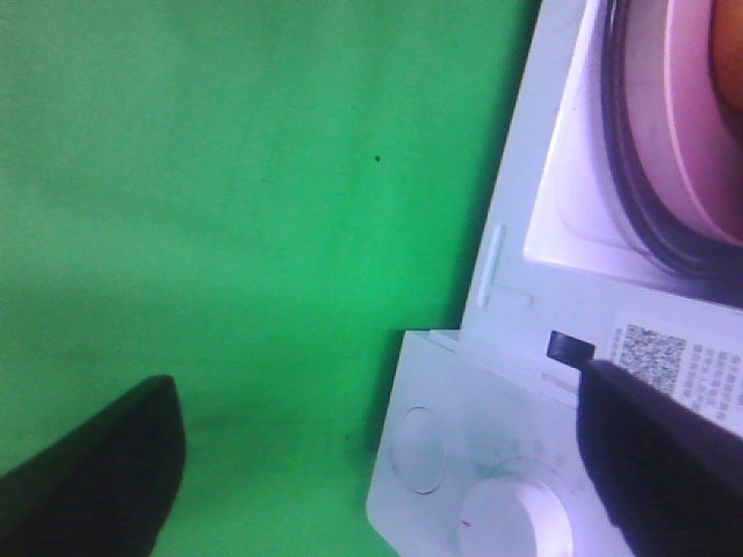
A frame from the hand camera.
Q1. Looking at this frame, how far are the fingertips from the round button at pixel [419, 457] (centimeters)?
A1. 11.8 cm

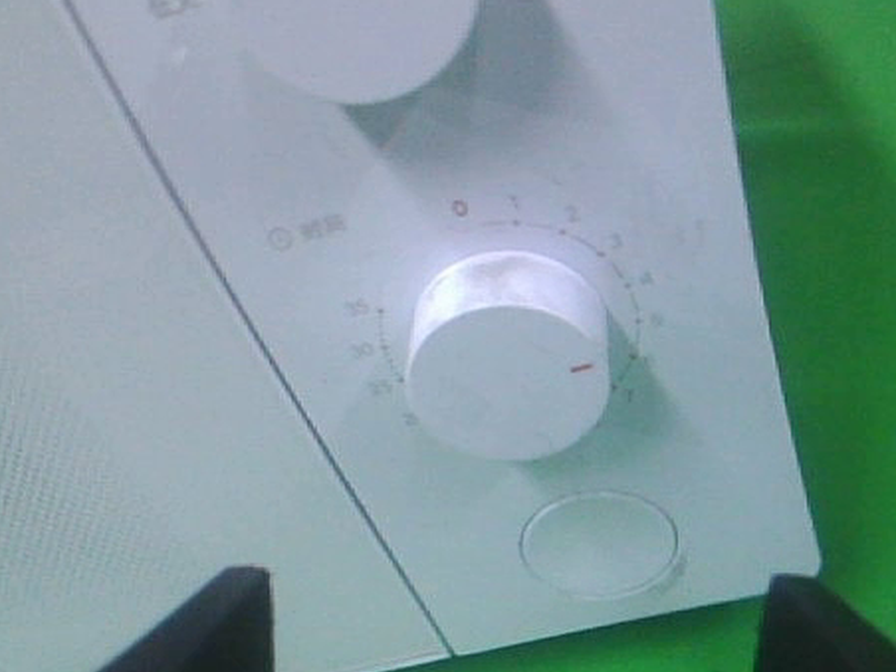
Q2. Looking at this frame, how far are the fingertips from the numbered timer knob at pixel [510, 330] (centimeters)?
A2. 6.0 cm

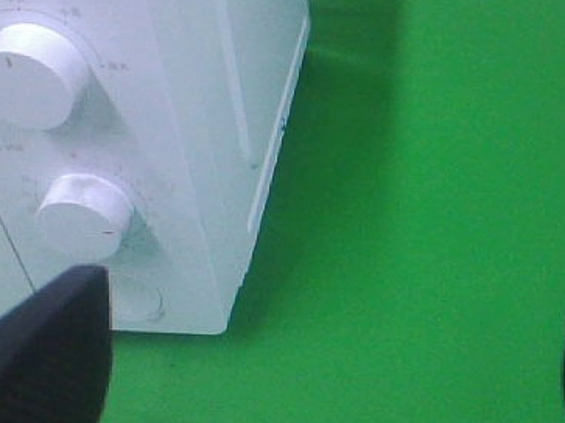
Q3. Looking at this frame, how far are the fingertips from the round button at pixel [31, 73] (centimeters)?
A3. 19.5 cm

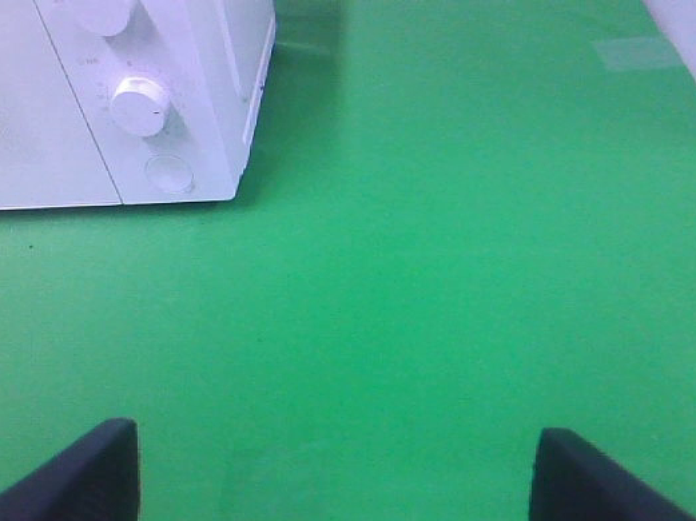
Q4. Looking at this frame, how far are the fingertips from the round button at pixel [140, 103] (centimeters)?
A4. 38.0 cm

